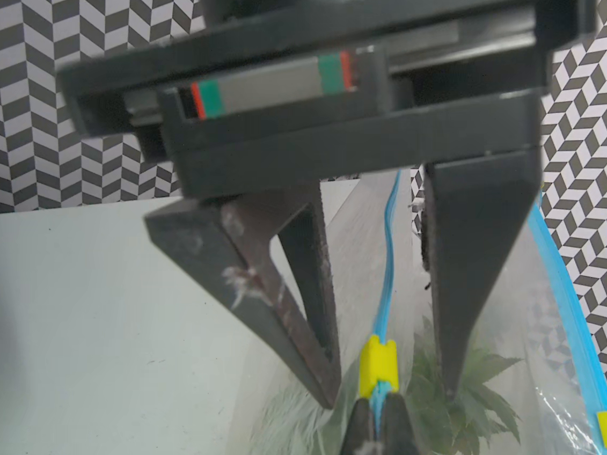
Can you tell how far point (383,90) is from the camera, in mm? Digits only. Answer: 61
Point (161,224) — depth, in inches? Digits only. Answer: 3.3
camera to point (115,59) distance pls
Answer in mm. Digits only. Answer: 71
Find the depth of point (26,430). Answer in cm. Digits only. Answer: 34.3
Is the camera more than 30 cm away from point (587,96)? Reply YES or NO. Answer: YES
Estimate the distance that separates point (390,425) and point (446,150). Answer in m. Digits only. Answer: 0.053
